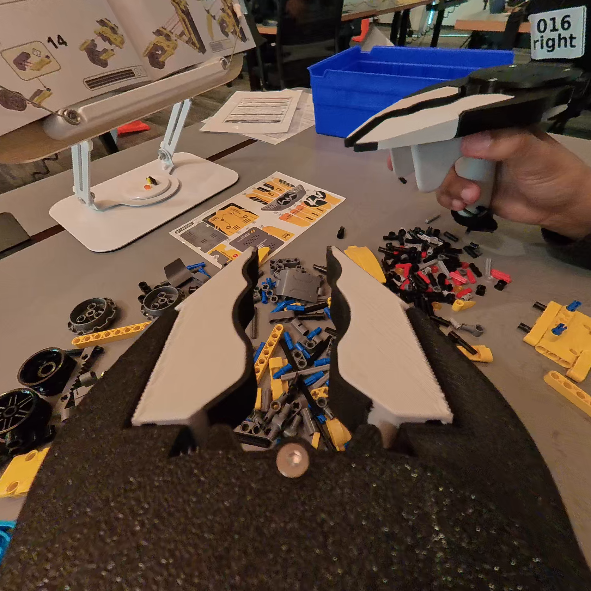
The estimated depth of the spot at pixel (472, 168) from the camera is 0.23 meters.
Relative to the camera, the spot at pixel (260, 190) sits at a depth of 0.40 meters.
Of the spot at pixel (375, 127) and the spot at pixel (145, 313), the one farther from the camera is the spot at pixel (145, 313).
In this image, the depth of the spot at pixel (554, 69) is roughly 0.19 meters.
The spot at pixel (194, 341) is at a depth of 0.08 meters.
